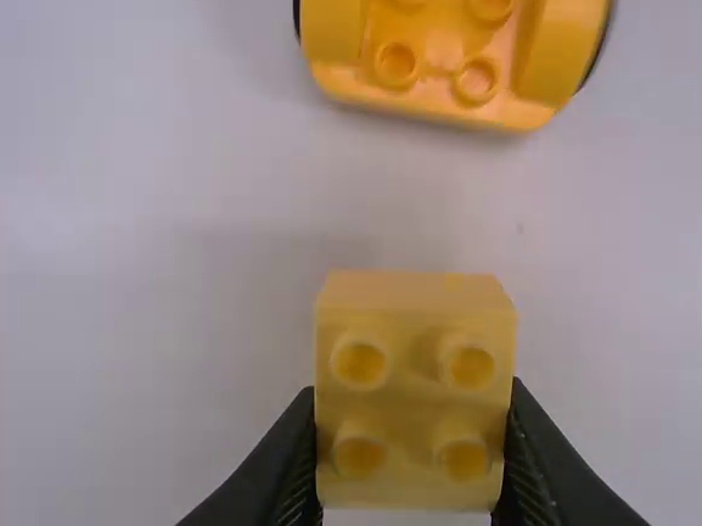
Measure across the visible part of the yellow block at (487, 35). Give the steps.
True size ≈ 5.6 cm
Opposite edges: (301, 35), (600, 35)
Apparent size = 600 - 301 = 299 px
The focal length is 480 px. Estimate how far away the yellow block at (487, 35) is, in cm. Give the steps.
Depth = focal length · true size / apparent size = 480 · 5.6 / 299 = 9.0 cm
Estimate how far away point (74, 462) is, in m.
0.123
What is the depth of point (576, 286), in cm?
12.0
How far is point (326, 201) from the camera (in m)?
0.119
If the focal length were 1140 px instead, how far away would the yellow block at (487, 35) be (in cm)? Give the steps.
Depth = focal length · true size / apparent size = 1140 · 5.6 / 299 = 21.4 cm
